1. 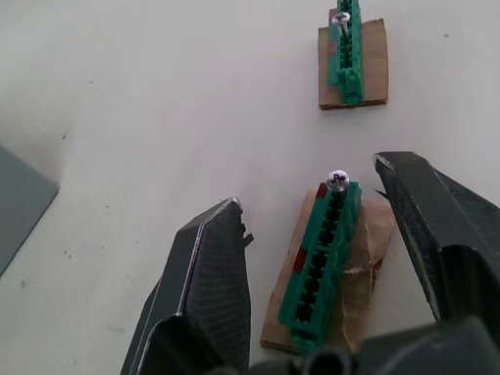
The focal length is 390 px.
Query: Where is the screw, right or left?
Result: right
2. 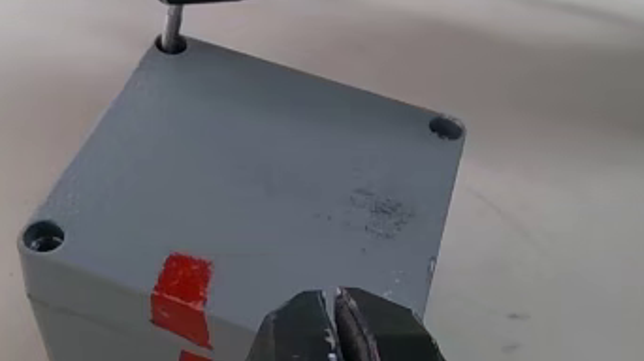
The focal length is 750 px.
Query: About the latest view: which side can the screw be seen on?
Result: left
